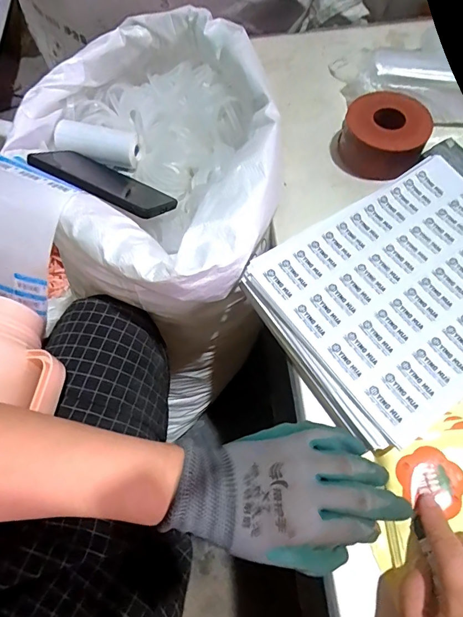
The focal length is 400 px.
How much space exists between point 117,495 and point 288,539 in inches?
4.98

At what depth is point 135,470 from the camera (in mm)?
295

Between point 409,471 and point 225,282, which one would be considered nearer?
point 409,471

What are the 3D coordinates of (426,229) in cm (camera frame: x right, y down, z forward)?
(20.1, -8.2, 41.0)

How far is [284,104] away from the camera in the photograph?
534 mm

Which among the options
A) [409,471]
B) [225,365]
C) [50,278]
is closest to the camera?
[409,471]

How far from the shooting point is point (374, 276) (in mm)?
390

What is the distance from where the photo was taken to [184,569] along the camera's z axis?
1.411 ft

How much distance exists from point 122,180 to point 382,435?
43.1cm

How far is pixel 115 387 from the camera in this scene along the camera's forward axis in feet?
1.414

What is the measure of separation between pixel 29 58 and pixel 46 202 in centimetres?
165.4

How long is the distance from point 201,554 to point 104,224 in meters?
0.635

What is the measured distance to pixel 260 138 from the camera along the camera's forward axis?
1.365ft

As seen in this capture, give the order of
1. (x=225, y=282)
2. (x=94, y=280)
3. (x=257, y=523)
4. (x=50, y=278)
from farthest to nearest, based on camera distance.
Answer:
1. (x=50, y=278)
2. (x=94, y=280)
3. (x=225, y=282)
4. (x=257, y=523)

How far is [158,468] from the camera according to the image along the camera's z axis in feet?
0.985

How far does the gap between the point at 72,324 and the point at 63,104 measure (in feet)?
0.977

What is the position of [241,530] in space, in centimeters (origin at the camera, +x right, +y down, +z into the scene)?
(0.7, 16.4, 29.5)

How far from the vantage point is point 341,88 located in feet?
1.867

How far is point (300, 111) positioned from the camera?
538 millimetres

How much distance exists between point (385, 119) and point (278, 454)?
1.303 ft

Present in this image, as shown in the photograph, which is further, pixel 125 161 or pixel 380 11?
pixel 380 11

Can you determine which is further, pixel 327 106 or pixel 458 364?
pixel 327 106

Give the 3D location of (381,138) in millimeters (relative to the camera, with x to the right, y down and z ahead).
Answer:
(171, -194, 453)
